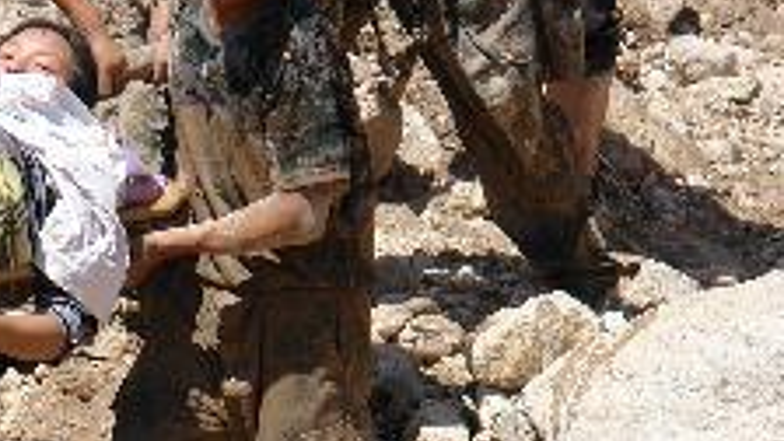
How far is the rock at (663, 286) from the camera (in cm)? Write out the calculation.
Edge pixels: (622, 307), (695, 280)
Actual span ≈ 19.9 cm
Span in pixels = sqrt((695 - 622)^2 + (307 - 280)^2) = 78 px
Focal length ≈ 3370 px
Distance = focal length * actual span / span in pixels = 3370 * 19.9 / 78 = 859.8 cm
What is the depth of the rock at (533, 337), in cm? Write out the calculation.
Edge pixels: (472, 381), (573, 297)
Actual span ≈ 31.9 cm
Span in pixels = sqrt((573 - 472)^2 + (381 - 297)^2) = 131 px
Distance = focal length * actual span / span in pixels = 3370 * 31.9 / 131 = 820.6 cm
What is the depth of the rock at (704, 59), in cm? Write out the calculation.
Edge pixels: (665, 62), (742, 54)
Actual span ≈ 23.1 cm
Span in pixels = sqrt((742 - 665)^2 + (62 - 54)^2) = 77 px
Distance = focal length * actual span / span in pixels = 3370 * 23.1 / 77 = 1011.0 cm
